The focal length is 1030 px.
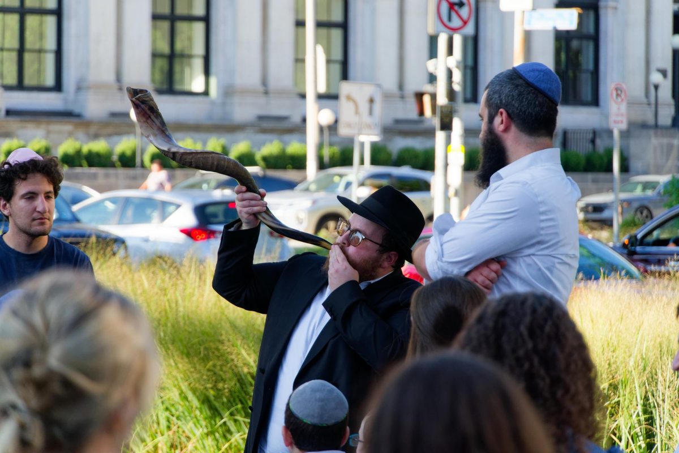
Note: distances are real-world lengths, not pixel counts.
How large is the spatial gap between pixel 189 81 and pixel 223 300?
91.0ft

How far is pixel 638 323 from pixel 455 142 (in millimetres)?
9092

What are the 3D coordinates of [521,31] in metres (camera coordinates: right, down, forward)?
(2.53, -2.71, 14.34)

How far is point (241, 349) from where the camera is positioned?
20.4 feet

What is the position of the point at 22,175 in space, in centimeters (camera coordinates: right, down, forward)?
(-147, -24, 478)

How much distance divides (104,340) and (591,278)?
8.63 meters

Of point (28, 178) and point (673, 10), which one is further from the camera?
point (673, 10)

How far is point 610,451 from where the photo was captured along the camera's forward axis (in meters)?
2.58

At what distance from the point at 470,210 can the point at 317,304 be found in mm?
743

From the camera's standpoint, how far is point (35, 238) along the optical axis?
475 cm

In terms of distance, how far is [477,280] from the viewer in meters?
3.50

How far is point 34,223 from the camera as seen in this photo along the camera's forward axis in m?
4.68

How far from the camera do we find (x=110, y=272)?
897 cm

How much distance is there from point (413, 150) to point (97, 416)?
30.8 m

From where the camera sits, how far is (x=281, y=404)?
153 inches

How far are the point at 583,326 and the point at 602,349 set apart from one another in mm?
527

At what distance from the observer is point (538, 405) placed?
7.10ft

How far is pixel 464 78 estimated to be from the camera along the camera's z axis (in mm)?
38000

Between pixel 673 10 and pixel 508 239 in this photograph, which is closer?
pixel 508 239

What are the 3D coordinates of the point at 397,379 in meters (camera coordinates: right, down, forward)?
(0.09, 0.25, 1.68)

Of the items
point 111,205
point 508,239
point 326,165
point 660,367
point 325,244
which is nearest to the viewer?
point 508,239

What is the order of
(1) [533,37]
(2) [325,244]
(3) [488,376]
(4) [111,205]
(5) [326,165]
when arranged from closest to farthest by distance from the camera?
(3) [488,376] → (2) [325,244] → (4) [111,205] → (5) [326,165] → (1) [533,37]

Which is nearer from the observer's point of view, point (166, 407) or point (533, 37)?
point (166, 407)
